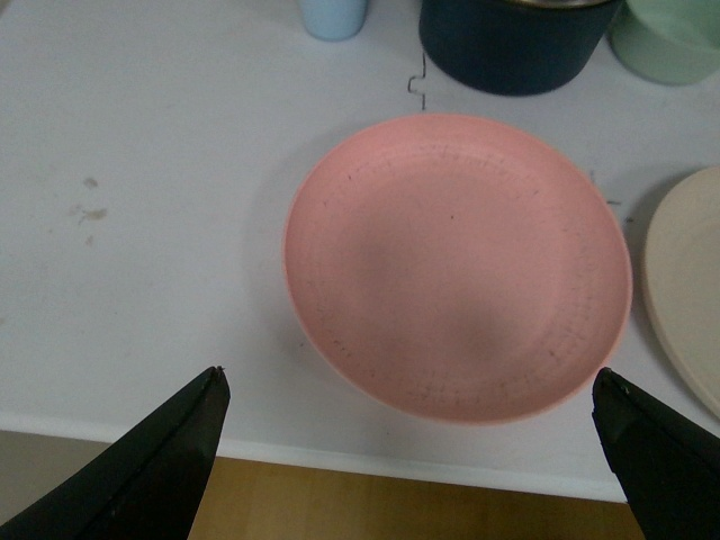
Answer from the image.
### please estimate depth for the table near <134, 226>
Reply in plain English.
Somewhere near 327 millimetres.

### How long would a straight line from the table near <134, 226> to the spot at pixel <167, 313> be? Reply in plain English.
Around 77 millimetres, point to point.

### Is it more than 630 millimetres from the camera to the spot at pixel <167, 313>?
Nope.

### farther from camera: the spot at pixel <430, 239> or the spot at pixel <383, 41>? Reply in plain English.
The spot at pixel <383, 41>, it's more distant.

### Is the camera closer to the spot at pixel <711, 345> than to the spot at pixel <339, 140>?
Yep.

